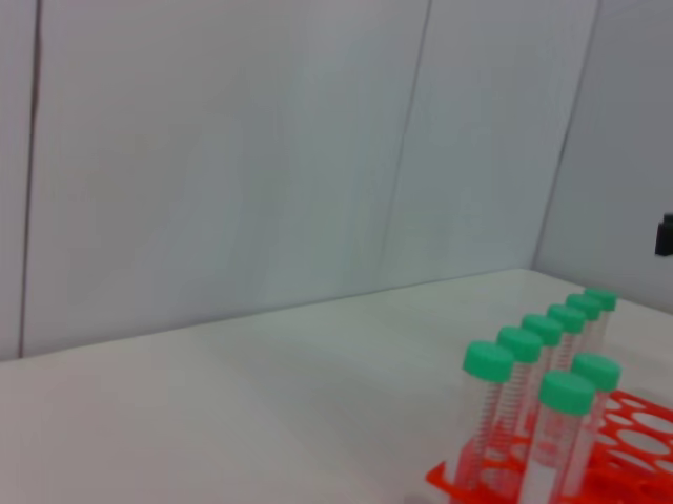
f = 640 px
1. At what distance from the camera does point (x=470, y=260) appear, in centimeters?
86.3cm
2. Out of point (x=303, y=21) and point (x=572, y=112), which is closer in?
point (x=303, y=21)
3. Guess how far point (x=496, y=64) is from the lens. [centimeters]
77.1cm
4. whether point (x=481, y=197) is farther from the viewer than point (x=441, y=309)
(Y/N)
Y
5. What distance separates point (x=303, y=21) from point (x=481, y=197), in centimeters?
37.7cm
6. In this picture, how far from the camera is point (x=164, y=382), in centimeters?
45.9cm
7. Checking: how far is point (x=164, y=382) from point (x=441, y=309), in centimeters?
36.2cm
